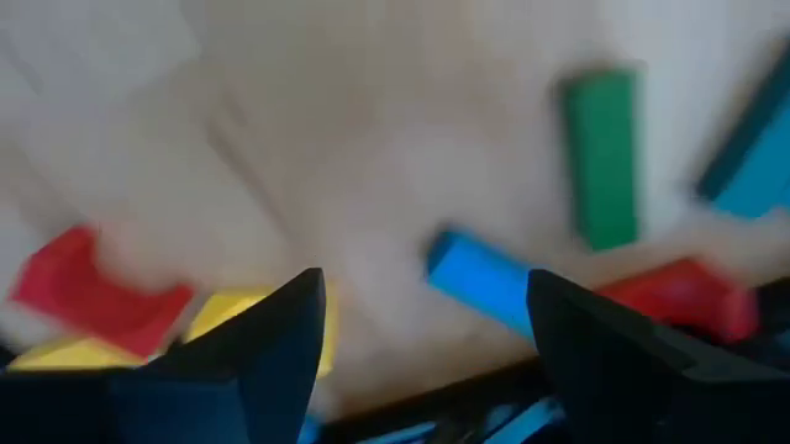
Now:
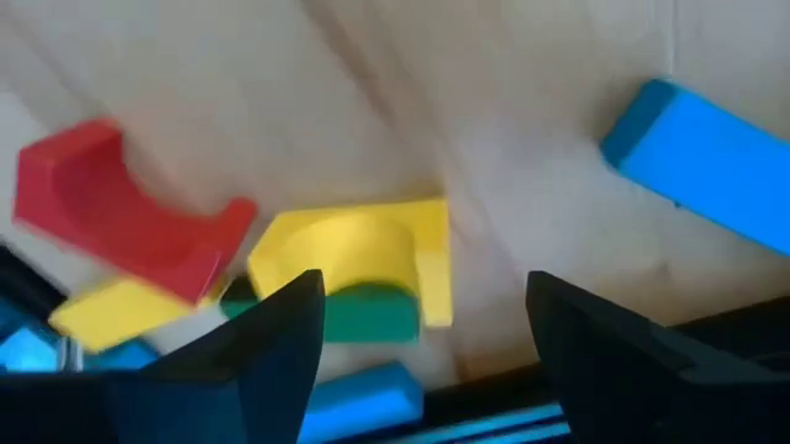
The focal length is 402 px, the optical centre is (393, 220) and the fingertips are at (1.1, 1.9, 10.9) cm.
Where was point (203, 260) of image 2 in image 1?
[153, 326]
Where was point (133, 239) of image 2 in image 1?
[102, 314]
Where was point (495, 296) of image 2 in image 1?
[370, 350]
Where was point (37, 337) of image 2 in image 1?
out of view
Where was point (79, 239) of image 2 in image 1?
[59, 312]
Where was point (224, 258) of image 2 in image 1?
[168, 324]
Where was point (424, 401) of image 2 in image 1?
[319, 430]
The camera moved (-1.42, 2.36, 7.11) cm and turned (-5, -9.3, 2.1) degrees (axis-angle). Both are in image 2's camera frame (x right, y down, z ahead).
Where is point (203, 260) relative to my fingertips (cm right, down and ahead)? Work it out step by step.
Match in image 1: (153, 326)
Lens distortion: small
With the camera's turn undone = (153, 326) rotated by (5, 9.3, -2.1) degrees = (241, 289)
Shift in x = 241 - 203 = 38 px
Pixels from centre = 241 - 393 = -152 px
Depth = (focal length * move right - pixels from centre * move ahead) / shift = (402 * (-1.42) - (-152) * 7.11) / 38 = (-570.84 - (-1080.72)) / 38 = 509.88 / 38 = 13.4 cm
Right of the camera = (x - centre x) * depth / focal length = (203 - 393) * 13.4 / 402 = -6.3 cm
Down from the camera = (y - centre y) * depth / focal length = (260 - 220) * 13.4 / 402 = 1.3 cm
From the fingertips = (right, down, depth) - fingertips = (-6.3, 1.3, 13.4) - (1.1, 1.9, 10.9) = (-7.4, -0.6, 2.5) cm
Would closing now pinch that exact spot? no
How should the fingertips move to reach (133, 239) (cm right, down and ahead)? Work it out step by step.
Match in image 1: (102, 314)
Lens distortion: small
With the camera's turn undone = (102, 314) rotated by (5, 9.3, -2.1) degrees = (198, 279)
Shift in x = 198 - 133 = 65 px
Pixels from centre = 198 - 393 = -195 px
Depth = (focal length * move right - pixels from centre * move ahead) / shift = (402 * (-1.42) - (-195) * 7.11) / 65 = (-570.84 - (-1386.45)) / 65 = 815.61 / 65 = 12.5 cm
Right of the camera = (x - centre x) * depth / focal length = (133 - 393) * 12.5 / 402 = -8.1 cm
Down from the camera = (y - centre y) * depth / focal length = (239 - 220) * 12.5 / 402 = 0.6 cm
From the fingertips = (right, down, depth) - fingertips = (-8.1, 0.6, 12.5) - (1.1, 1.9, 10.9) = (-9.2, -1.3, 1.6) cm
Would closing now pinch that exact spot? no
